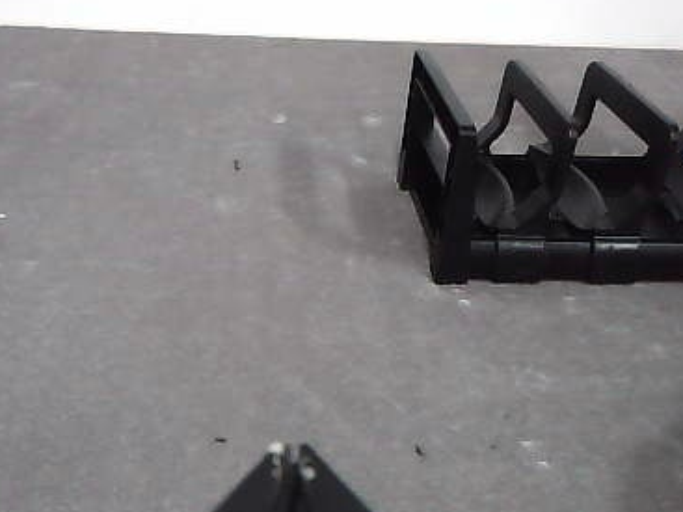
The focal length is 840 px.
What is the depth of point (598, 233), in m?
0.410
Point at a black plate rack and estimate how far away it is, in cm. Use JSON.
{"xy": [544, 213], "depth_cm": 40.4}
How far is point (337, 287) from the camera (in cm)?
39.7
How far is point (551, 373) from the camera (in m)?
0.349
